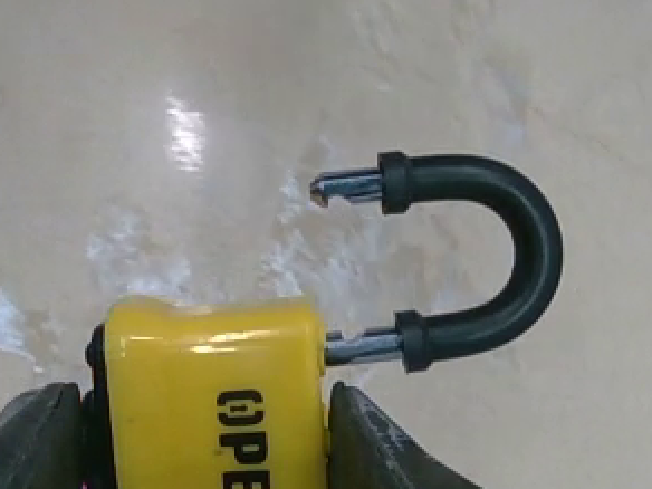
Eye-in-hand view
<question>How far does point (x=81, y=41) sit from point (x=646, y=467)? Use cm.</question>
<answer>~28.0 centimeters.</answer>
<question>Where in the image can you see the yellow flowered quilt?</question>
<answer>I can't answer that: there isn't a yellow flowered quilt in the photo.</answer>
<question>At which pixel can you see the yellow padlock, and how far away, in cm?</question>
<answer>(x=219, y=445), 13.6 centimeters</answer>
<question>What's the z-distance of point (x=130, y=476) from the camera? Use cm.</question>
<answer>~13.5 centimeters.</answer>
